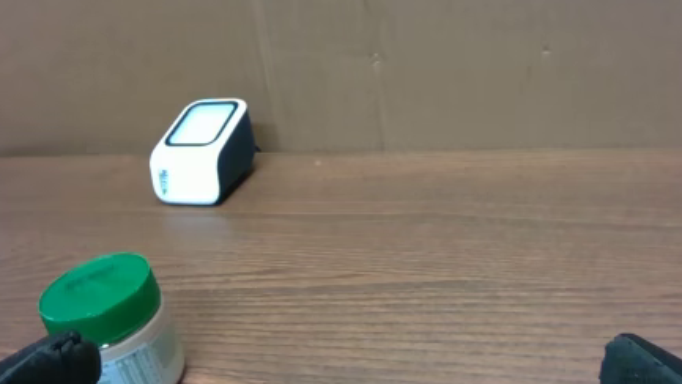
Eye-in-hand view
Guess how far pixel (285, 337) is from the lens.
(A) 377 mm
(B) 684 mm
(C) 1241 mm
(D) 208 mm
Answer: A
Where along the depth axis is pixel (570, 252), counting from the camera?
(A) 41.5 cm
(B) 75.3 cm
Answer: A
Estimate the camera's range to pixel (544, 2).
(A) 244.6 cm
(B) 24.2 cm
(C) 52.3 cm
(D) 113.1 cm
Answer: C
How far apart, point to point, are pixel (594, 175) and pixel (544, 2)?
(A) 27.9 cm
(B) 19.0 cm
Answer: B
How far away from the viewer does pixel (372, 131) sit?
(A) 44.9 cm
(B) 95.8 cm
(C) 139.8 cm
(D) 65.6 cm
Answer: D
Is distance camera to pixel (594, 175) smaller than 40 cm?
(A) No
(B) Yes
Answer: A
